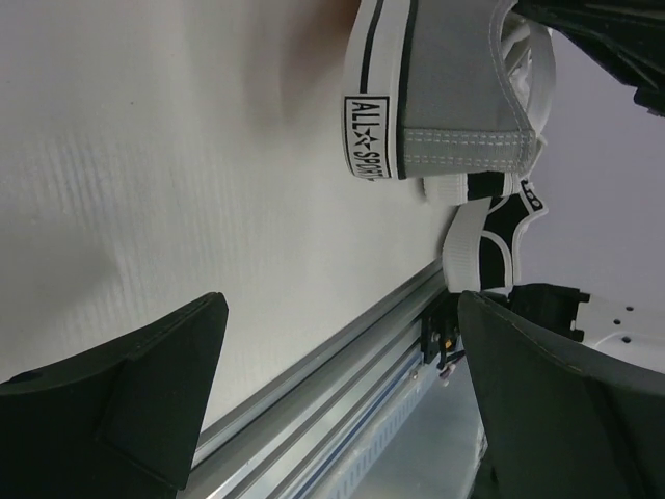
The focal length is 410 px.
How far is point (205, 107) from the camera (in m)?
0.18
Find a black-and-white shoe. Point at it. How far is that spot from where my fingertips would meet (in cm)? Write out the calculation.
Where the fingertips would meet: at (340, 302), depth ≈ 14.9 cm
Black-and-white shoe: at (481, 244), depth ≈ 45.0 cm
Ahead = object depth - fingertip depth = 45.0 - 14.9 = 30.1 cm
Right of the fingertips ≈ 15.9 cm
Down from the fingertips ≈ -2.5 cm
Straight-line distance = √(ahead² + right² + down²) = √(30.1² + 15.9² + (-2.5)²) = 34.1 cm
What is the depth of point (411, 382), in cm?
45.1
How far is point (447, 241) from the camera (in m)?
0.47
